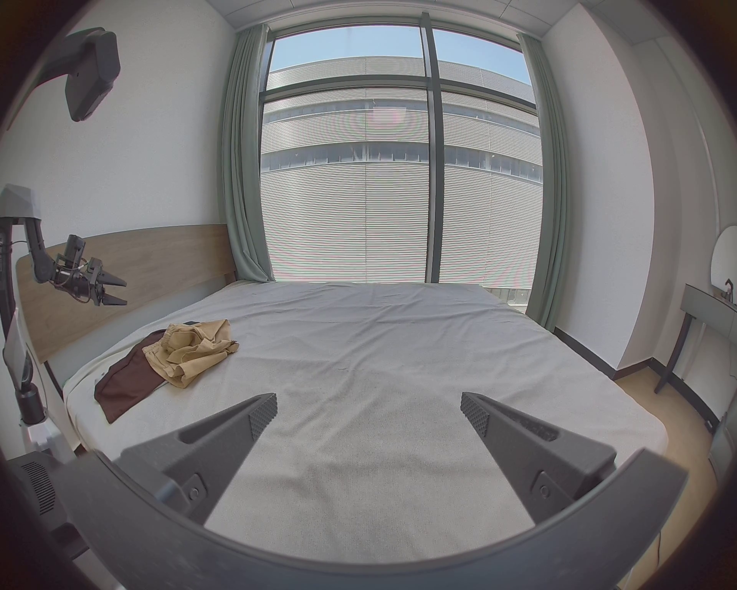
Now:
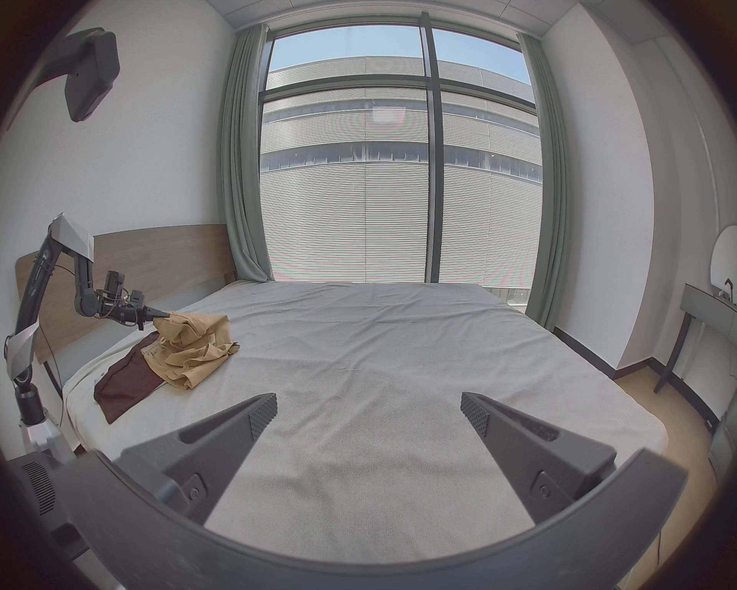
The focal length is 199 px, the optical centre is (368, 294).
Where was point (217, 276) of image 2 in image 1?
[218, 276]
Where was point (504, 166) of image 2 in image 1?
[504, 166]
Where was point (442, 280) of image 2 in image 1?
[443, 280]
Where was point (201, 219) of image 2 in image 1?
[201, 220]
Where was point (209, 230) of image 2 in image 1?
[209, 230]
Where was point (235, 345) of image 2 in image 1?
[234, 343]
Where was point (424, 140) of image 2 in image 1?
[424, 139]
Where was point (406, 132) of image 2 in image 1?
[406, 132]
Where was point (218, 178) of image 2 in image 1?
[219, 178]
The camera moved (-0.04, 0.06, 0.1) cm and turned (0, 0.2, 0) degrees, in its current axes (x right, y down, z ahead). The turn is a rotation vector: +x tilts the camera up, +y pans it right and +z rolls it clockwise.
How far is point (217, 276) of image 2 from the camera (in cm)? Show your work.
In image 1: (218, 276)
Lens distortion: too large to triangulate
Depth: about 128.6 cm
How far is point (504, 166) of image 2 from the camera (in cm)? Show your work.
In image 1: (504, 166)
Lens distortion: too large to triangulate
Depth: about 120.8 cm
